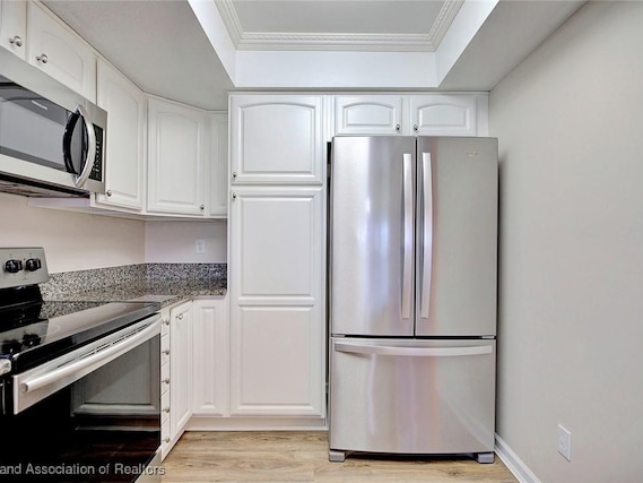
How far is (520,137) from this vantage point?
1.88 meters

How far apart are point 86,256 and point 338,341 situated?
152 centimetres

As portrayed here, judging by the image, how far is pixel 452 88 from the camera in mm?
2167

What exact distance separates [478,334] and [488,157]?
94cm

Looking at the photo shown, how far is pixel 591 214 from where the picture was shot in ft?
4.55

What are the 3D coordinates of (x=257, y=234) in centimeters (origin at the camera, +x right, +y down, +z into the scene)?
(-39, -4, 218)

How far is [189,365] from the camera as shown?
210 cm

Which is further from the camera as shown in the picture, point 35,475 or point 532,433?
point 532,433

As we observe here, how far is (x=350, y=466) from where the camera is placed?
76.1 inches

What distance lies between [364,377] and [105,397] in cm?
120

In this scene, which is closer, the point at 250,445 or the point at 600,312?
the point at 600,312

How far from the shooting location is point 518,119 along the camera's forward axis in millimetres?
1899

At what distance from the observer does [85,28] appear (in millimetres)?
1555

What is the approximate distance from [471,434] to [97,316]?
1.91 metres

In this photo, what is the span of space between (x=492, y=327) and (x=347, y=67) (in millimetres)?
1694

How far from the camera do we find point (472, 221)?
6.34 feet

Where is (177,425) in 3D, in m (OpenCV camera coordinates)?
(-0.78, 1.00, 1.97)

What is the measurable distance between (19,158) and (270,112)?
133 centimetres

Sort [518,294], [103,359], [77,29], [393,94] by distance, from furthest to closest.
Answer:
[393,94]
[518,294]
[77,29]
[103,359]

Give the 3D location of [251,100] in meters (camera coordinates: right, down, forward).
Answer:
(-0.42, -0.86, 2.20)

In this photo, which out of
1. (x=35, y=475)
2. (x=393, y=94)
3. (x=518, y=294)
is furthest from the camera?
(x=393, y=94)

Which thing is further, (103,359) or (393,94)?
(393,94)

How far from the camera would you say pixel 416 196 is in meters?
1.92
